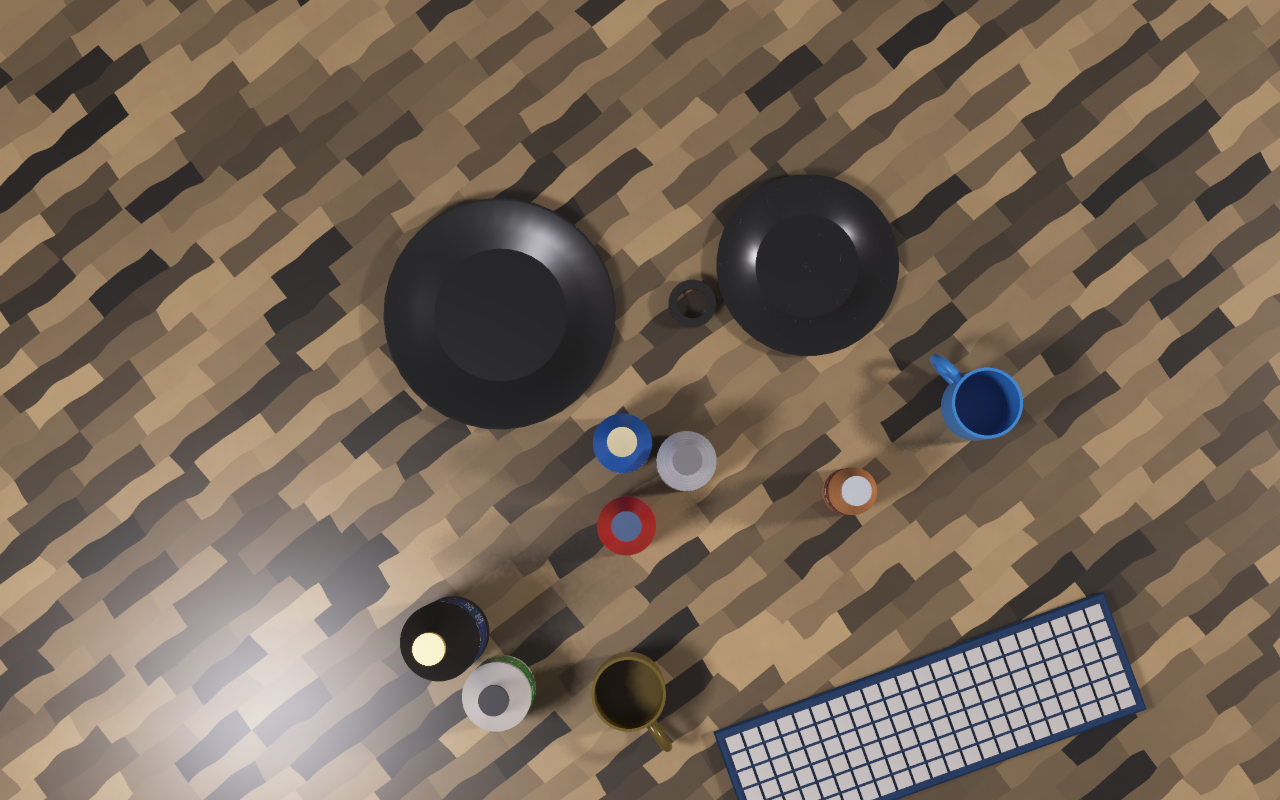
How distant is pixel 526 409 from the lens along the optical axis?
2.56 metres

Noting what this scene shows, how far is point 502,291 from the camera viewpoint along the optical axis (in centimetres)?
257.2

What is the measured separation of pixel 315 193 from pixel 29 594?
51.8 cm

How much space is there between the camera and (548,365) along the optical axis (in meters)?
2.57

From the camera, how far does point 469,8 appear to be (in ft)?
8.49

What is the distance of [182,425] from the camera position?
2.57 m

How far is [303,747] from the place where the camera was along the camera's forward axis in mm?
2556

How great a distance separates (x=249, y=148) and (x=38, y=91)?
0.23 metres

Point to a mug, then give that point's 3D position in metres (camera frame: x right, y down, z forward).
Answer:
(631, 695), at (-0.009, 0.310, 2.554)

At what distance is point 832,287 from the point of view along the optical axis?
2.57 meters

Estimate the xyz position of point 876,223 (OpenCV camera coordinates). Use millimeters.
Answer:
(249, -186, 2566)

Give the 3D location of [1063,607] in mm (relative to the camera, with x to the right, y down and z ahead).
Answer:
(443, 217, 2549)

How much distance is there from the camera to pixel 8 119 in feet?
8.48

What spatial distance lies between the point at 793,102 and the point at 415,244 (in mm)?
427

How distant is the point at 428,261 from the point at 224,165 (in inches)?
9.49
